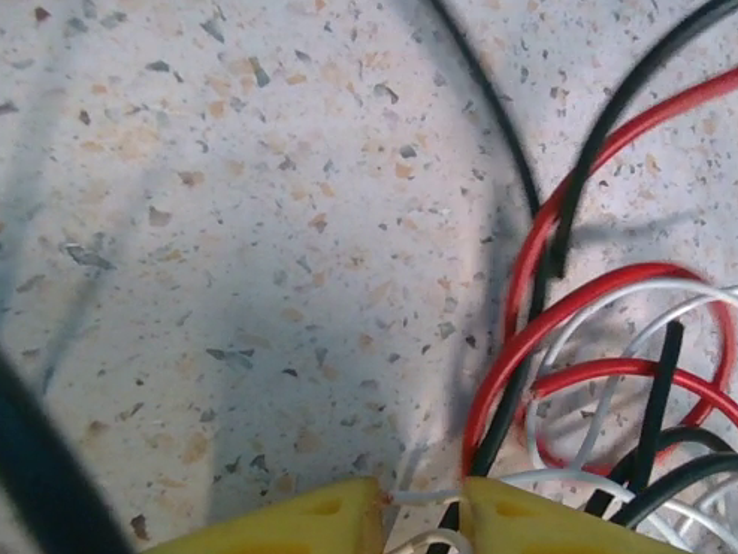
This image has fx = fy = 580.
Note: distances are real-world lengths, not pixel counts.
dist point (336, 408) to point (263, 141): 4 cm
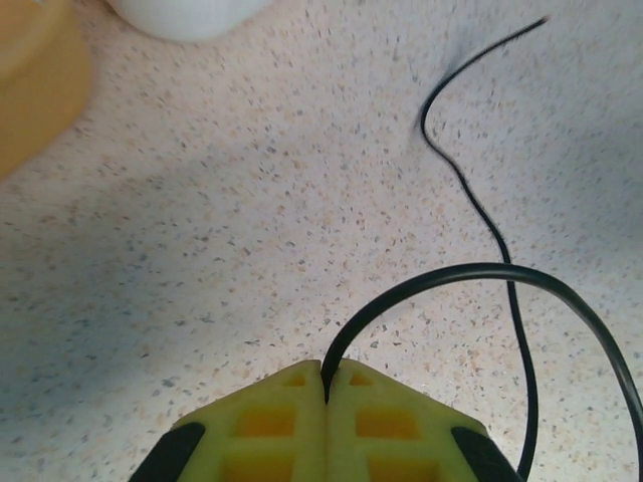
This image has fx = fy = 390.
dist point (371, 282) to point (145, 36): 18 cm
